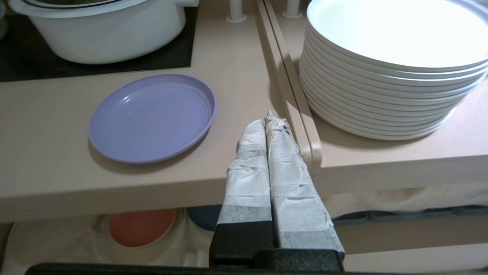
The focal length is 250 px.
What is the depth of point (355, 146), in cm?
34.4
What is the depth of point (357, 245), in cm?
71.6
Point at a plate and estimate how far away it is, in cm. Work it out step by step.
Pixel: (151, 120)
Edges: (88, 135), (215, 103)
Apparent span = √((215 − 88)² + (135 − 103)²) = 131 px
Real span ≈ 19.1 cm
Distance from the camera = focal length × real span ÷ apparent span = 250 × 19.1 ÷ 131 = 36.5 cm
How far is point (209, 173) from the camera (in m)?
0.327
